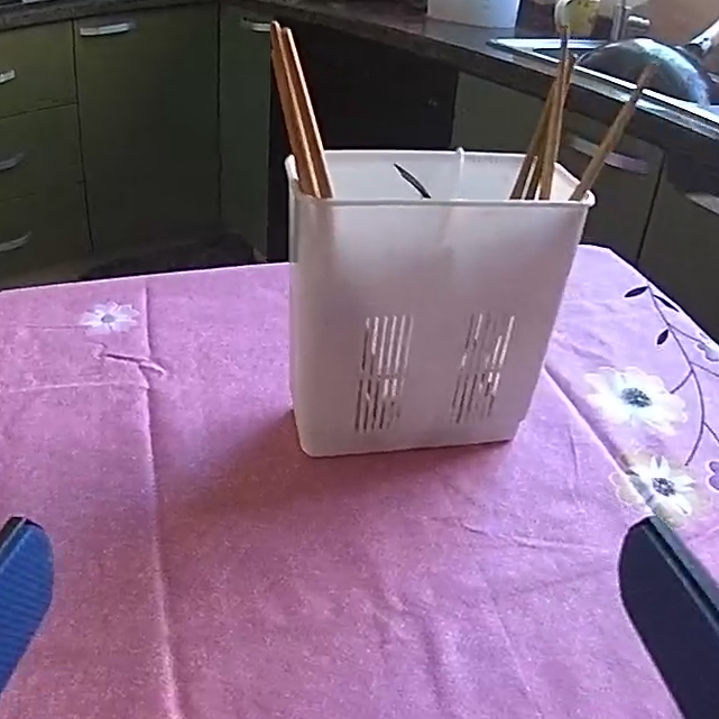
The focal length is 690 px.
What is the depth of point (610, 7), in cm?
127.7
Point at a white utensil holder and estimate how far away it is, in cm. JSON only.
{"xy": [433, 317], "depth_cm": 33.7}
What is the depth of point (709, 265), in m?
0.803
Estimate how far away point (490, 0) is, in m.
1.247
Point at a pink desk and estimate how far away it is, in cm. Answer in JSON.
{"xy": [343, 665], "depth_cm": 27.9}
